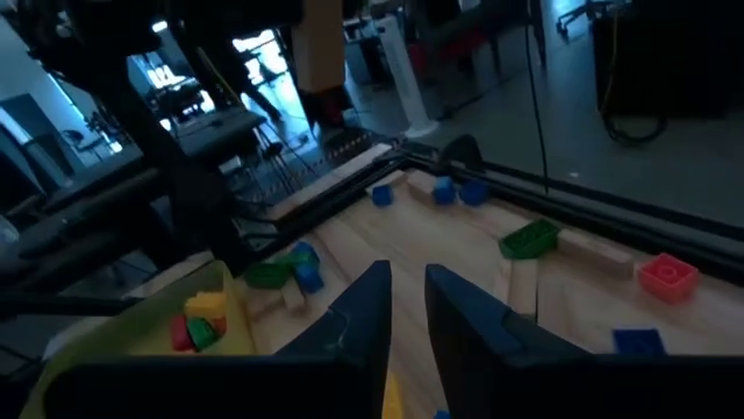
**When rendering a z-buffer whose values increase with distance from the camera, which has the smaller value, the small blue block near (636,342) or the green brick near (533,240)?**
the small blue block

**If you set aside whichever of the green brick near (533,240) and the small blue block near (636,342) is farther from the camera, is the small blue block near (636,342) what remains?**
yes

